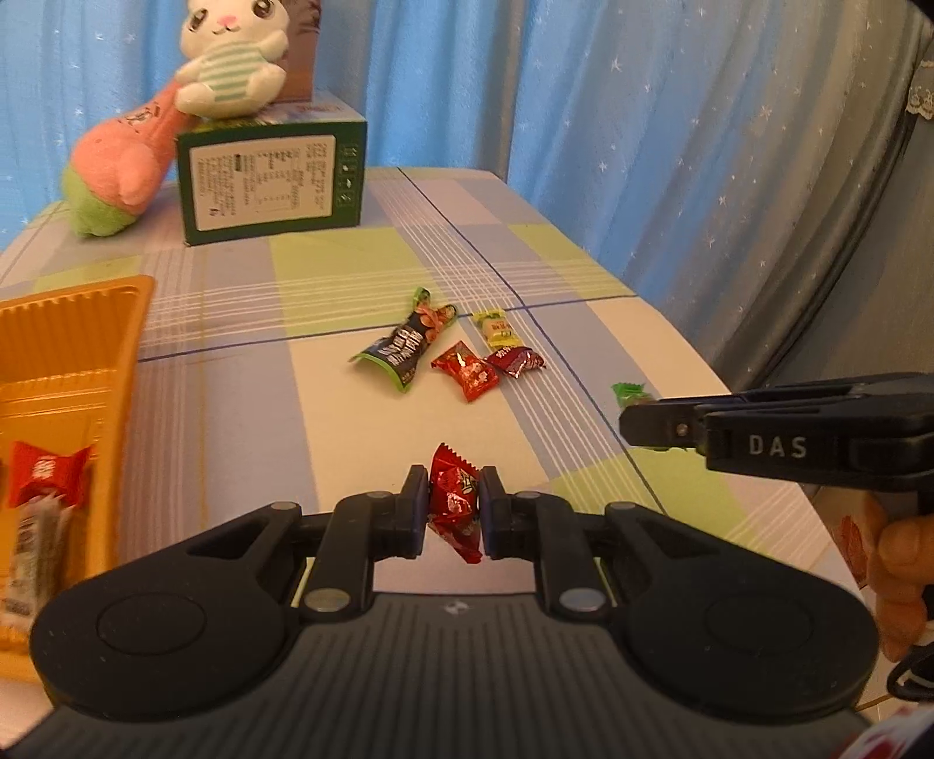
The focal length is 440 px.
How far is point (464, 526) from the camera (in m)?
0.133
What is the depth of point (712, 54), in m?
0.594
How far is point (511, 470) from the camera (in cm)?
28.1
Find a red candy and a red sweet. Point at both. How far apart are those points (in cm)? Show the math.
Red candy: at (454, 502), depth ~ 13.6 cm
Red sweet: at (467, 371), depth ~ 31.9 cm
Gap in the image plane ~ 4.2 cm
Depth gap = 31.9 - 13.6 = 18.3 cm
Straight-line distance = sqrt(gap in the image plane**2 + depth gap**2) = sqrt(4.2**2 + 18.3**2) = 18.8 cm
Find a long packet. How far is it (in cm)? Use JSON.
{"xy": [409, 348], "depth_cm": 32.5}
